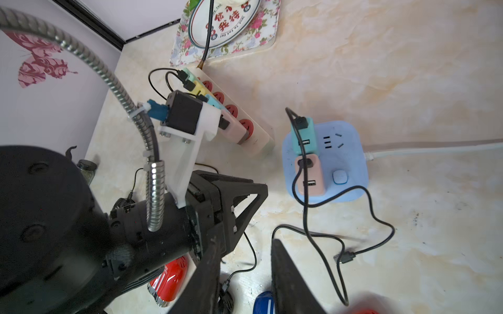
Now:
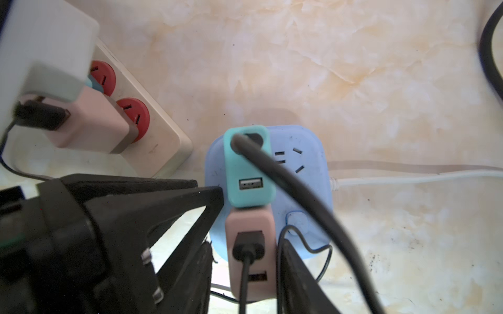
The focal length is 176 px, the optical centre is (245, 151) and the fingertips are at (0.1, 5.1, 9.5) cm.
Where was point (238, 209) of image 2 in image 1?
[299, 155]
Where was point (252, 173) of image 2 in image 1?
[304, 138]
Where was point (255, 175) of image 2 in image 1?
[306, 138]
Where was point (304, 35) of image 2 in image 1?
[345, 67]
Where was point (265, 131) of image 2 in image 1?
[310, 118]
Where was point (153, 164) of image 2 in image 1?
[255, 149]
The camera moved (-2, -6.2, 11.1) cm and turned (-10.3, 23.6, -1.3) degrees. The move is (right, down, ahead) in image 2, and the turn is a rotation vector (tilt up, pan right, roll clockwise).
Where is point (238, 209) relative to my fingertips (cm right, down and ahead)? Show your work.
Match in image 1: (299, 155)
Lens distortion: small
Corrected for the turn = (299, 155) rotated by (10.3, -23.6, 1.3) degrees = (225, 124)
Disparity in y = 124 - 209 = -85 px
Pixels from centre = 124 - 151 = -27 px
Depth = (focal length * move down - pixels from centre * move ahead) / disparity = (176 * (-6.2) - (-27) * 11.1) / (-85) = (-1091.2 - (-299.7)) / (-85) = -791.5 / (-85) = 9.3 cm
Right of the camera ~ -0.4 cm
Down from the camera ~ 2.9 cm
From the fingertips = (right, down, depth) - fingertips = (-0.4, 2.9, 9.3) - (0.1, 5.1, 9.5) = (-0.5, -2.2, -0.2) cm
Between the fingers? no
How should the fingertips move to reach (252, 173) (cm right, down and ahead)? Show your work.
Match in image 1: (304, 138)
Lens distortion: small
Corrected for the turn = (304, 138) rotated by (10.3, -23.6, 1.3) degrees = (230, 107)
Disparity in y = 107 - 173 = -66 px
Pixels from centre = 107 - 151 = -44 px
Depth = (focal length * move down - pixels from centre * move ahead) / disparity = (176 * (-6.2) - (-44) * 11.1) / (-66) = (-1091.2 - (-488.4)) / (-66) = -602.8 / (-66) = 9.1 cm
Right of the camera = (x - centre x) * depth / focal length = (252 - 245) * 9.1 / 176 = 0.4 cm
Down from the camera = (y - centre y) * depth / focal length = (173 - 151) * 9.1 / 176 = 1.1 cm
From the fingertips = (right, down, depth) - fingertips = (0.4, 1.1, 9.1) - (0.1, 5.1, 9.5) = (0.3, -4.0, -0.4) cm
Between the fingers? no
